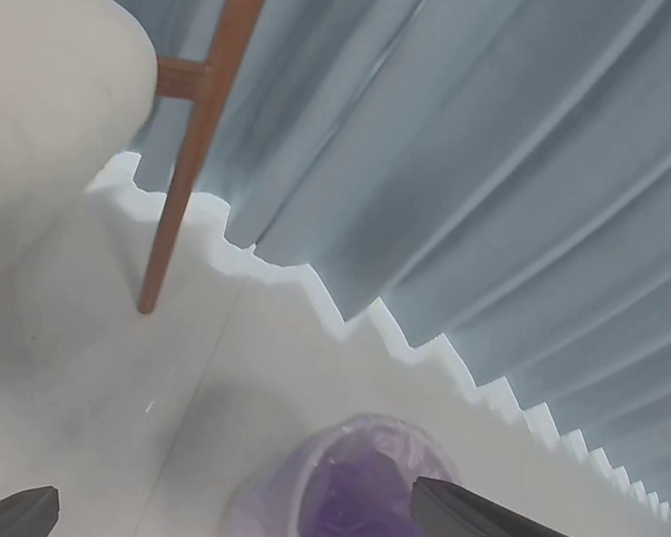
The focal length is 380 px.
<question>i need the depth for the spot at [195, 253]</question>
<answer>That's 668mm.</answer>
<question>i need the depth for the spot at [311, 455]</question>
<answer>That's 311mm.</answer>
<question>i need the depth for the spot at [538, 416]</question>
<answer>That's 1023mm.</answer>
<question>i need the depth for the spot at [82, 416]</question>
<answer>That's 398mm.</answer>
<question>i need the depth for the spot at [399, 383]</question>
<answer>That's 780mm.</answer>
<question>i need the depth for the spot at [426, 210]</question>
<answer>That's 601mm.</answer>
